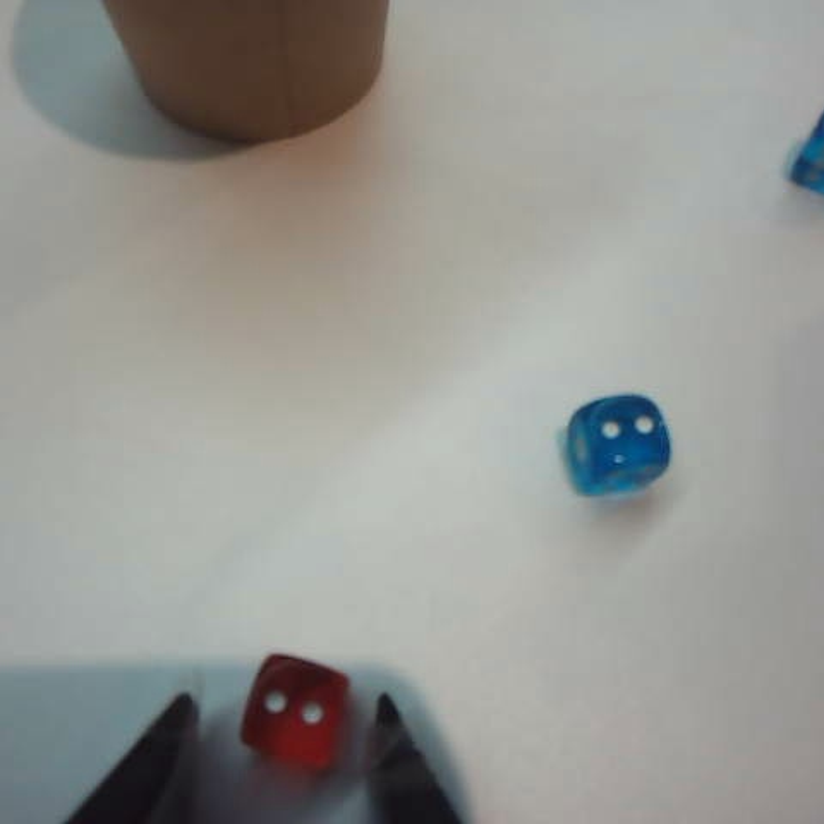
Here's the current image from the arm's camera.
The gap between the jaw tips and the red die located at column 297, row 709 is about 0.3 centimeters.
